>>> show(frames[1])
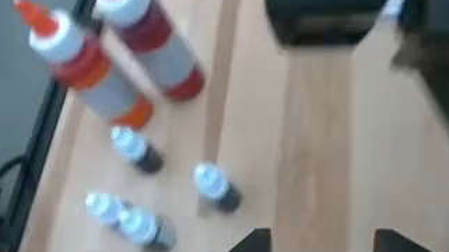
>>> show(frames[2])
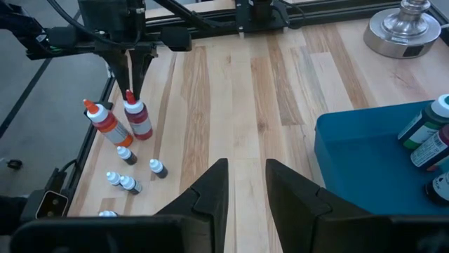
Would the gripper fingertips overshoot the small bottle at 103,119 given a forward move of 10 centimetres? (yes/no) no
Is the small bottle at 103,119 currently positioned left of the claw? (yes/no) yes
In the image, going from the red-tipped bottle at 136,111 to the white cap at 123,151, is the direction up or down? down
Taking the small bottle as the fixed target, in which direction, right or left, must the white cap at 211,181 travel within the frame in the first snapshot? left
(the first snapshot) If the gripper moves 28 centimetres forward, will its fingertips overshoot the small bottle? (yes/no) yes
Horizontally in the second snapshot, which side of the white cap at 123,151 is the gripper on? right
